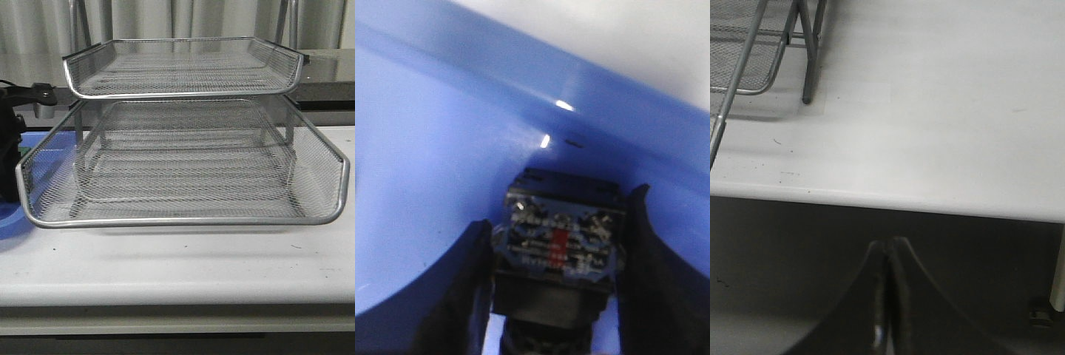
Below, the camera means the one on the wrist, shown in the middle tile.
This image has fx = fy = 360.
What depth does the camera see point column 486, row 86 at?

Approximately 0.114 metres

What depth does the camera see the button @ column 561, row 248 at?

Approximately 0.105 metres

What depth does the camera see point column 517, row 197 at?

Approximately 0.104 metres

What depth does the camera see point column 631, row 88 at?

Approximately 0.104 metres

